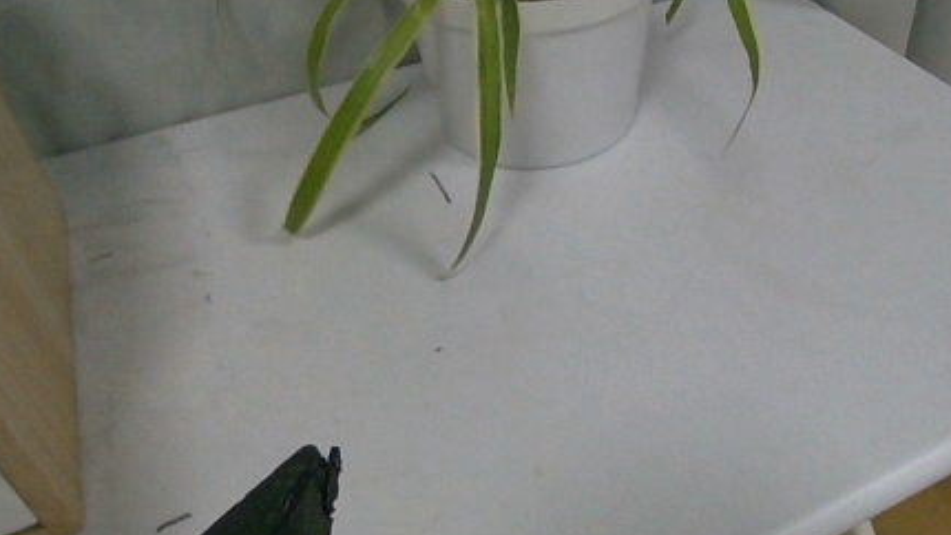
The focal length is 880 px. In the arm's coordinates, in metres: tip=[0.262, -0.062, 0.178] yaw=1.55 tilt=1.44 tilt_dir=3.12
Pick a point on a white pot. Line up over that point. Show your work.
White pot: pixel (540, 45)
Spot straight below the gripper: below the image
Gap right in the image ≈ -0.037 m
Gap up in the image ≈ 0.419 m
Image right, in the arm's axes = (cos(yaw), sin(yaw)) = (cos(1.55), sin(1.55)) = (0.021, 1.000)
Image up, in the arm's axes = (-sin(yaw), cos(yaw)) = (-1.000, 0.021)
Move = gap right * image right + gap up * image up = -0.037 * (0.021, 1.000) + 0.419 * (-1.000, 0.021) = (-0.420, -0.028) m
Goal = tip + move = (0.262, -0.062) + (-0.420, -0.028) = (-0.158, -0.090) m
Distance to move = sqrt((-0.420)^2 + (-0.028)^2) = 0.421 m
Lined up before the move (within 0.02 m)? 0.421 >= 0.02, so no
